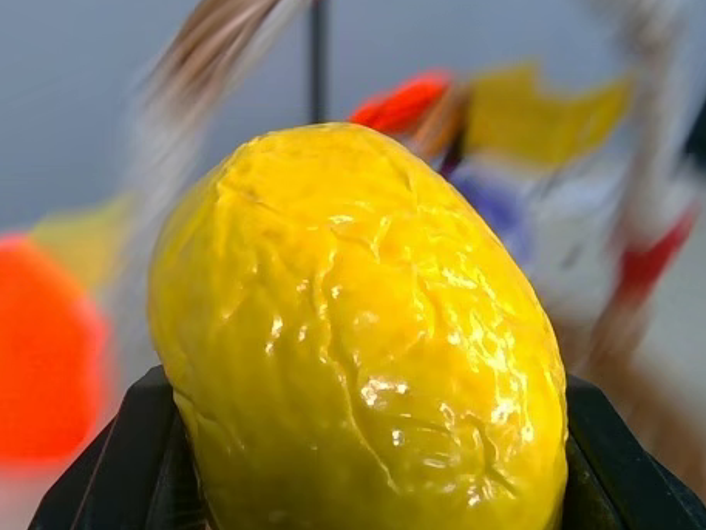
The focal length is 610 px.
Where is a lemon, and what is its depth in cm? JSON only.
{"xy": [357, 348], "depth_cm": 6.0}
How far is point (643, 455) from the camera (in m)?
0.067
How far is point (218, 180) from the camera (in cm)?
7.2
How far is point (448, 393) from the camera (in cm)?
6.1
